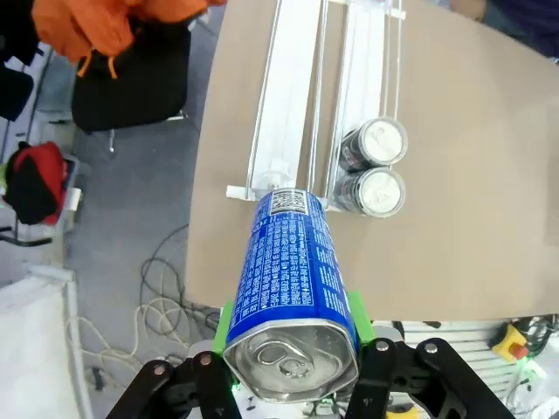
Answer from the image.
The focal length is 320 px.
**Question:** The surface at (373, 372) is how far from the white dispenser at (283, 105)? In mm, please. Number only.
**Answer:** 441

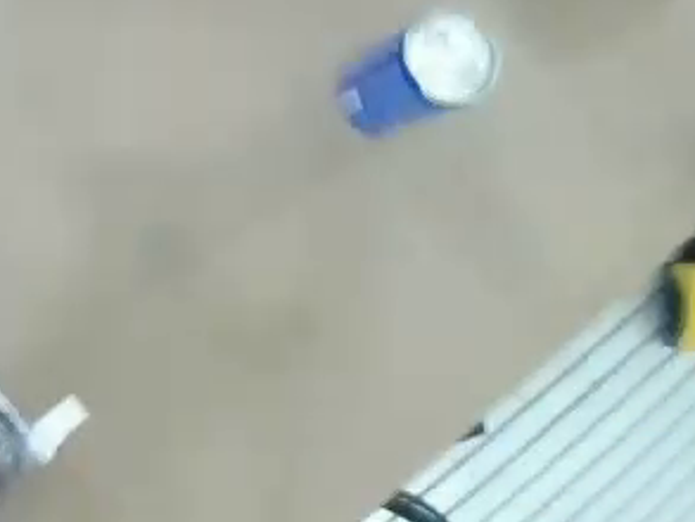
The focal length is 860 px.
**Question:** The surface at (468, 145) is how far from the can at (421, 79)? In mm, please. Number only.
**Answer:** 146

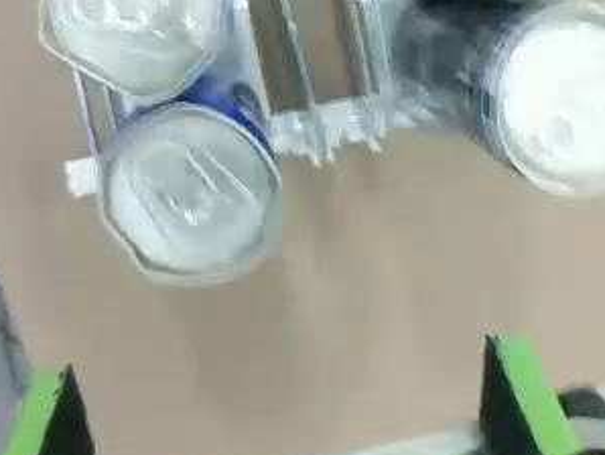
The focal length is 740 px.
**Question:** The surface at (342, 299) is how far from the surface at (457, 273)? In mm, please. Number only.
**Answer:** 61

